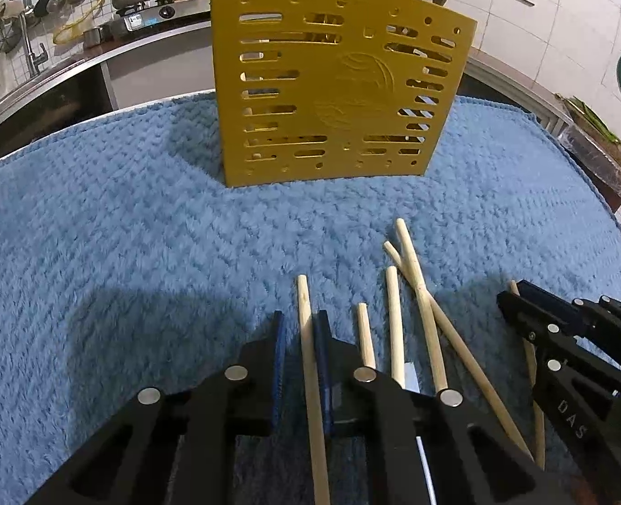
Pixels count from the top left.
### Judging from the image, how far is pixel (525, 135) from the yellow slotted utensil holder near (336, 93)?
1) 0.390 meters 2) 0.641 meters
1

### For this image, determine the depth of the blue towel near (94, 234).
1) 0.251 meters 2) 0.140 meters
2

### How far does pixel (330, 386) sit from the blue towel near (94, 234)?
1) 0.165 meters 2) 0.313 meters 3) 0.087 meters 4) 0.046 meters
1

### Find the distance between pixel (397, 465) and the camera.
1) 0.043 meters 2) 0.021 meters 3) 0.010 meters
1

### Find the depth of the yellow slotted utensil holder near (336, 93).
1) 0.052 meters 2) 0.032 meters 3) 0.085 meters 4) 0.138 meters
4

